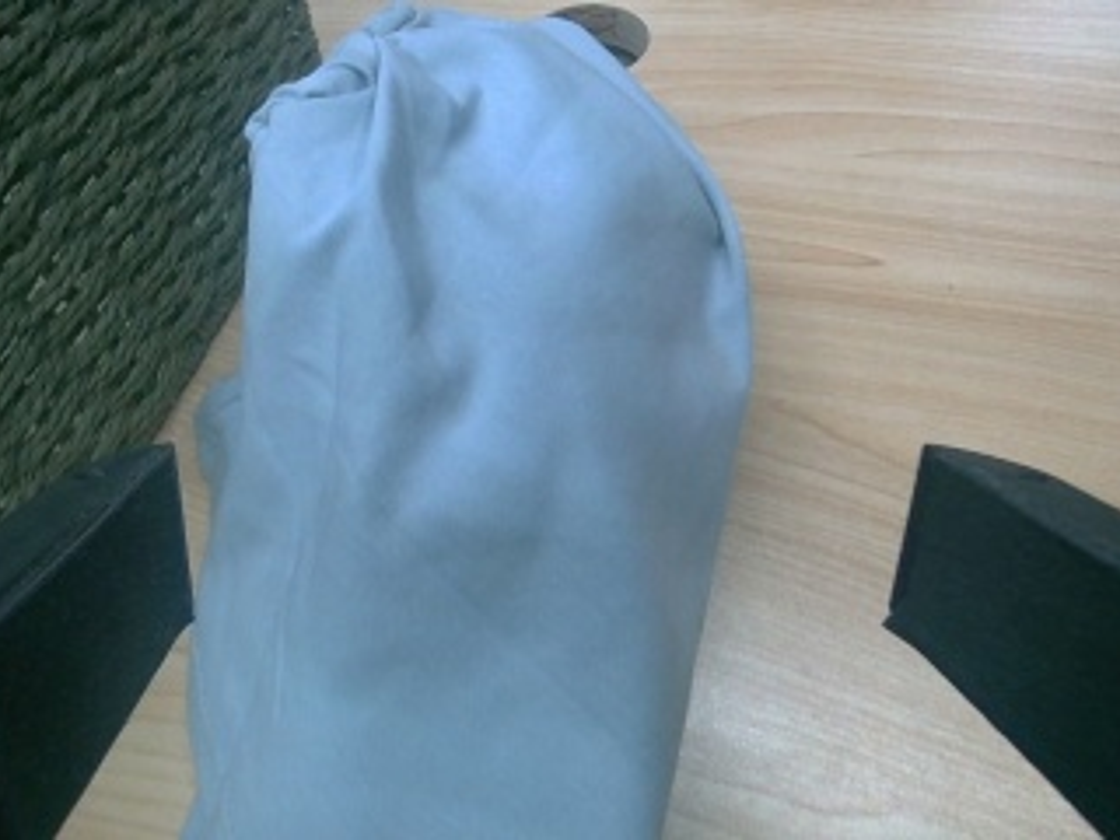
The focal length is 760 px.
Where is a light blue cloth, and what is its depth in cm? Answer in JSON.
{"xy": [470, 428], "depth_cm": 13.1}
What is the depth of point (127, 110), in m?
0.189
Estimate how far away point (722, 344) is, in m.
0.175
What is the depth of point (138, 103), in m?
0.190
